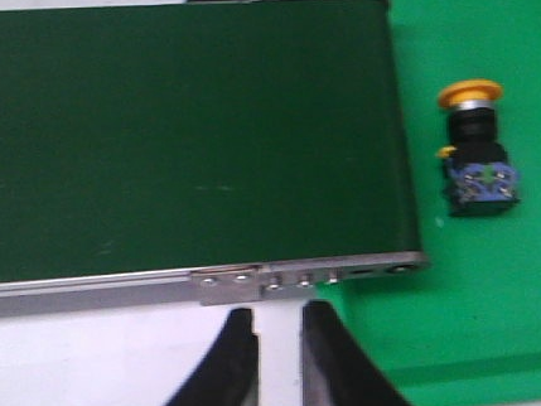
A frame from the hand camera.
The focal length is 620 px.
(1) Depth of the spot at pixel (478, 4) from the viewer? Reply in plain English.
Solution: Roughly 42.6 cm from the viewpoint.
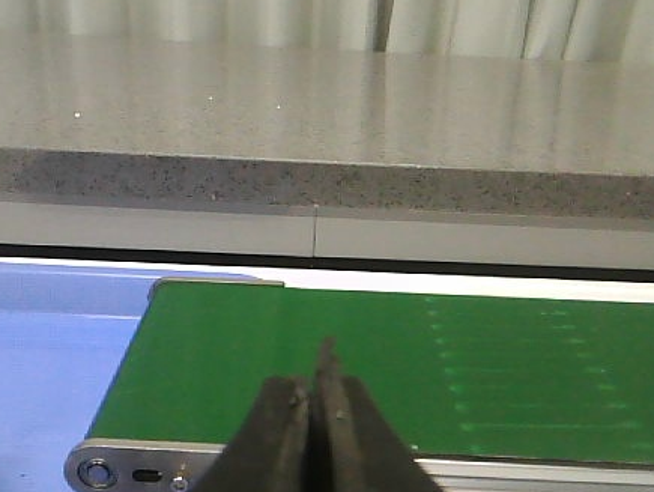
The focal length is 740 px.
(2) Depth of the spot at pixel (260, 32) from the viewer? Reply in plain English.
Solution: Roughly 115.4 cm from the viewpoint.
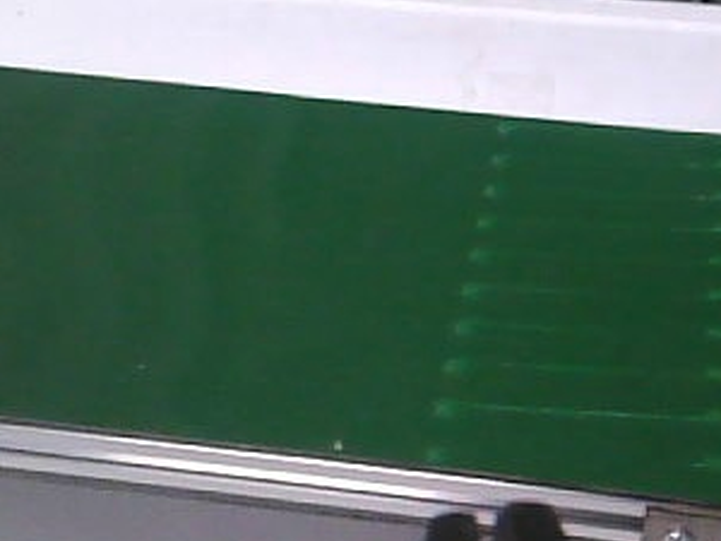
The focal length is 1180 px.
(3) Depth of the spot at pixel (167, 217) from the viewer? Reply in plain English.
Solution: Roughly 37.3 cm from the viewpoint.
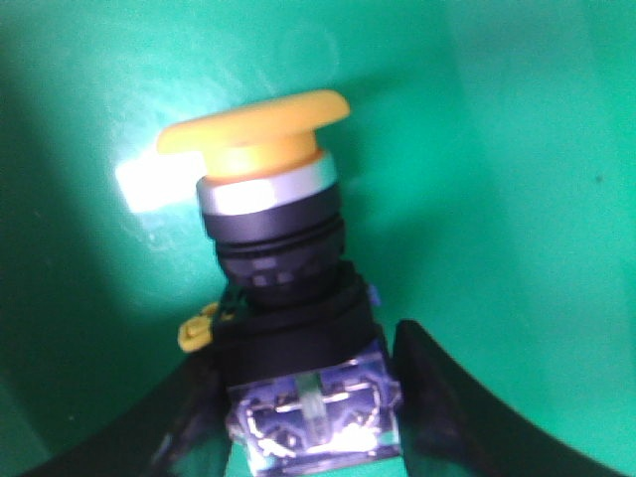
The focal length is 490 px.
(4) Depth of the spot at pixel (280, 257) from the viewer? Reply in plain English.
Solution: Roughly 9.4 cm from the viewpoint.
